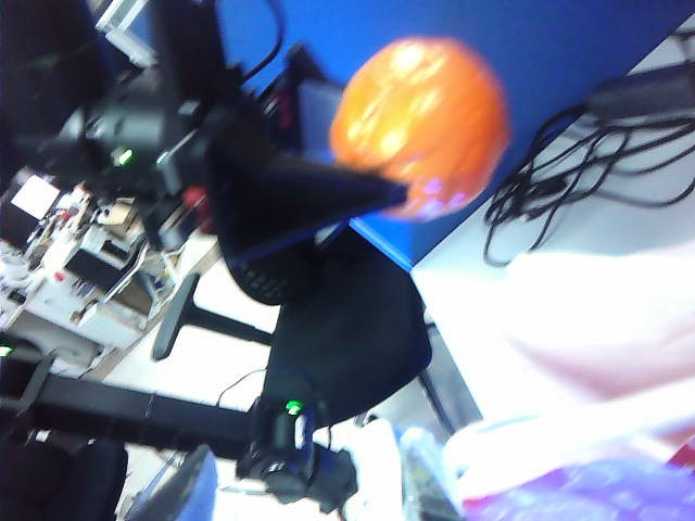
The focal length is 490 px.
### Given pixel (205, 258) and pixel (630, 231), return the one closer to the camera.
pixel (630, 231)

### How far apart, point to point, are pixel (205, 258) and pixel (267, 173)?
around 3999 millimeters

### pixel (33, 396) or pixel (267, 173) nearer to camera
pixel (267, 173)

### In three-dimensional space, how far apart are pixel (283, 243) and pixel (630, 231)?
around 398 millimeters

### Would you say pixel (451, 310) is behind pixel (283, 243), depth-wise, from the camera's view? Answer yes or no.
yes

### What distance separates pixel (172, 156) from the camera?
around 197 millimeters

